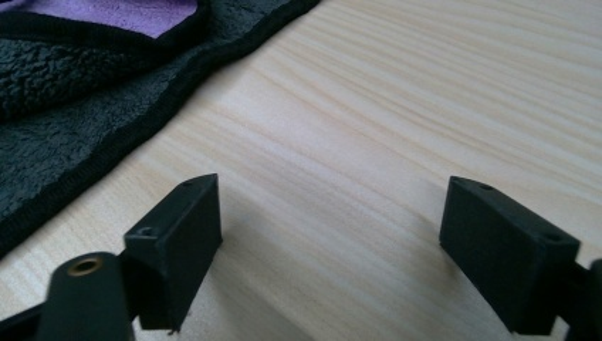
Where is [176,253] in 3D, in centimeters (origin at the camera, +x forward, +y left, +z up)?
(6.3, 2.5, -1.7)

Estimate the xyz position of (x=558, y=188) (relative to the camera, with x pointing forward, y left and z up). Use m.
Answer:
(0.111, -0.094, -0.007)

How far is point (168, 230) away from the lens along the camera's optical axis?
6.1cm

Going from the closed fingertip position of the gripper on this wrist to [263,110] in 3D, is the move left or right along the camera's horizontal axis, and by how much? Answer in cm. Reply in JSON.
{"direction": "left", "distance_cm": 2.4}

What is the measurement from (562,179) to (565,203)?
0.010 meters

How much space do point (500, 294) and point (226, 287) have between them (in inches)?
2.88

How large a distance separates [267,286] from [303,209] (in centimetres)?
2.8

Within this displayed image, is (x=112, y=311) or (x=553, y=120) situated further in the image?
(x=553, y=120)

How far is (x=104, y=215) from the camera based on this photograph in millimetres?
108

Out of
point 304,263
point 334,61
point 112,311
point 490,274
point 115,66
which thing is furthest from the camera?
point 334,61

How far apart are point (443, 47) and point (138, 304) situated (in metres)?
0.160

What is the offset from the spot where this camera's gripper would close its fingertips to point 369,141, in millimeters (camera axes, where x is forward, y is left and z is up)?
(10, -19, 18)

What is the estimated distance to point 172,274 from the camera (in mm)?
61

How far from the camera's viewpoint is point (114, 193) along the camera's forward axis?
111 millimetres

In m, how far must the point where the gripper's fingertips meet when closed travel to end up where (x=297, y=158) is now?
0.016

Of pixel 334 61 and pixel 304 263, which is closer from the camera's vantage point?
pixel 304 263

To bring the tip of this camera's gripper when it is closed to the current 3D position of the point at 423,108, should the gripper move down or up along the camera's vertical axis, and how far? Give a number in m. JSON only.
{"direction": "up", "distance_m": 0.033}

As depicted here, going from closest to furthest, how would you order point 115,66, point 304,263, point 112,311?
point 112,311 → point 304,263 → point 115,66

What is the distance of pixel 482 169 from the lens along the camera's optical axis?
11.5cm

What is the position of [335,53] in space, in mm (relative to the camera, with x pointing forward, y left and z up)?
(148, -17, 56)

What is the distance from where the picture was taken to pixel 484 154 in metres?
0.119

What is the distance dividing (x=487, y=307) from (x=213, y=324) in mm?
82

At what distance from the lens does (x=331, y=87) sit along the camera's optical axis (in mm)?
137

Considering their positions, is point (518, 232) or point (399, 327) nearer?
point (518, 232)

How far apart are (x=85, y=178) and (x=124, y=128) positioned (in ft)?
0.076

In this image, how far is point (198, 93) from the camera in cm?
13.6

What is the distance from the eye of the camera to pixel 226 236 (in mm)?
104
